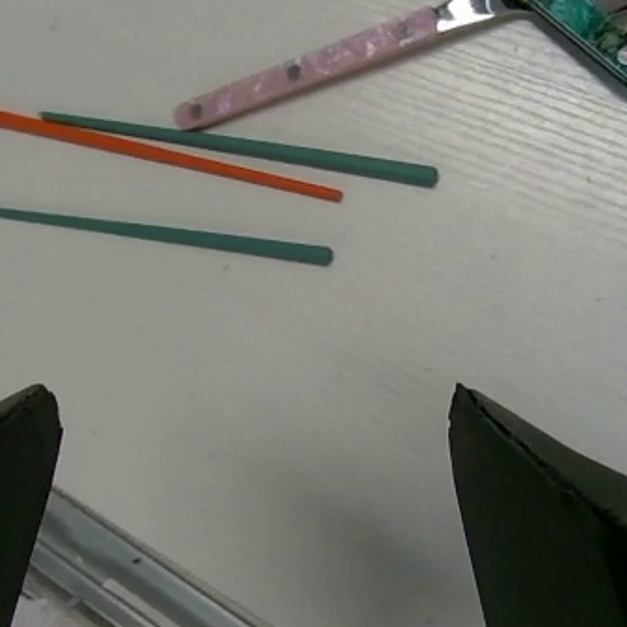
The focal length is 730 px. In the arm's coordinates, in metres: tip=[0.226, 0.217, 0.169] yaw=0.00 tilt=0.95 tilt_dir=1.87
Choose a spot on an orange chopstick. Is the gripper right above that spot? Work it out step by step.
Orange chopstick: pixel (162, 157)
Spot straight below the gripper: (410, 366)
Offset right in the picture ~ -0.108 m
Offset up in the picture ~ 0.090 m
Picture right, in the arm's axes = (cos(yaw), sin(yaw)) = (cos(0.00), sin(0.00)) = (1.000, 0.000)
Picture up, in the arm's axes = (-sin(yaw), cos(yaw)) = (0.000, 1.000)
Move = offset right * picture right + offset up * picture up = -0.108 * (1.000, 0.000) + 0.090 * (0.000, 1.000) = (-0.108, 0.090) m
Goal = tip + move = (0.226, 0.217) + (-0.108, 0.090) = (0.118, 0.307) m
Distance to move = sqrt((-0.108)**2 + 0.090**2) = 0.141 m
Lined up (within 0.02 m)? 0.141 >= 0.02, so no
